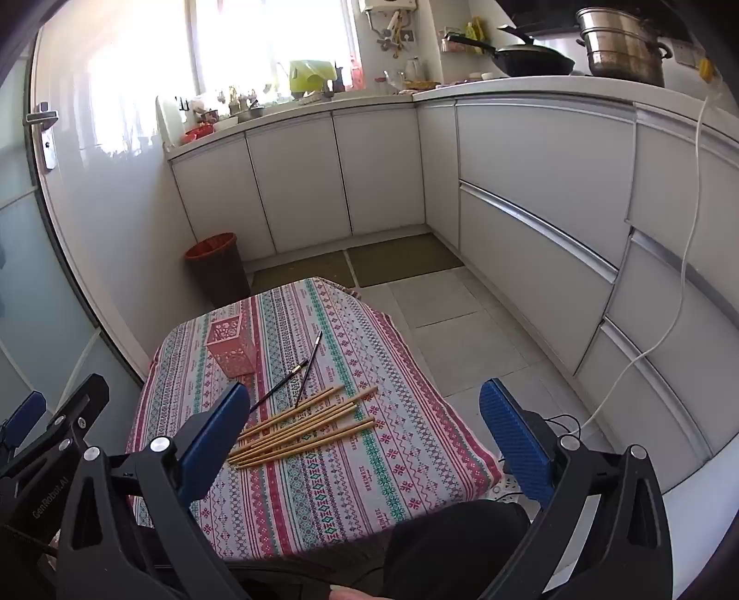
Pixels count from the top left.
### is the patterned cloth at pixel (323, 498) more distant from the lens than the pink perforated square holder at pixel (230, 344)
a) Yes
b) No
b

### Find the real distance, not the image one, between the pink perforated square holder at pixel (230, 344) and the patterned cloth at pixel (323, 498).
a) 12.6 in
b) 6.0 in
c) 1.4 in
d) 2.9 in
a

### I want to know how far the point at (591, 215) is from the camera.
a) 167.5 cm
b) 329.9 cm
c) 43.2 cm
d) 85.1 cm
c

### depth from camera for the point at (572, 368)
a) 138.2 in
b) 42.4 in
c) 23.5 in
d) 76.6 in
c

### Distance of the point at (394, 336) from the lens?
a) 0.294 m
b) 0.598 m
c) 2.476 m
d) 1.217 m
b

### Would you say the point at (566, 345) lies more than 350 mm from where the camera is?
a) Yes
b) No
a

